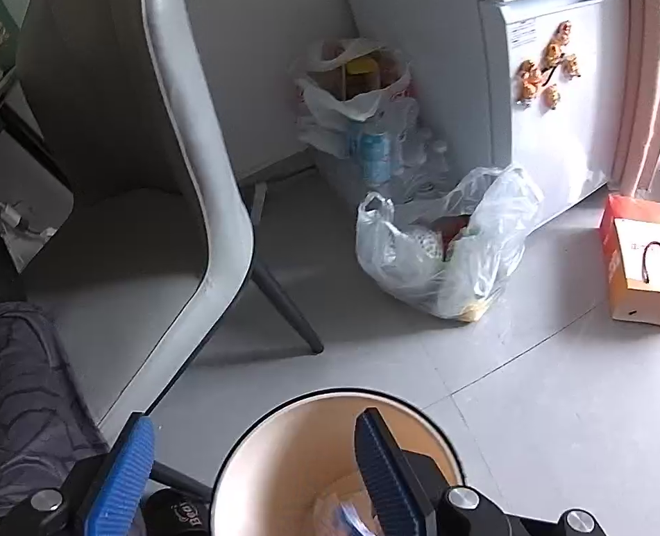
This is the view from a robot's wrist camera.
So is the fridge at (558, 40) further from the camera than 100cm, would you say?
No.
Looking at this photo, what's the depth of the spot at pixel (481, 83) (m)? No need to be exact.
0.69m.
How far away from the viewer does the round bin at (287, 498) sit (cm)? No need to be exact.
49cm.
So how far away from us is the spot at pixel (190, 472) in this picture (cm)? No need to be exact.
77cm.
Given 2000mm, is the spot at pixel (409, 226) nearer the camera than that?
Yes.
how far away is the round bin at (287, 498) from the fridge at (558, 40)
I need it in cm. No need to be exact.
84cm.
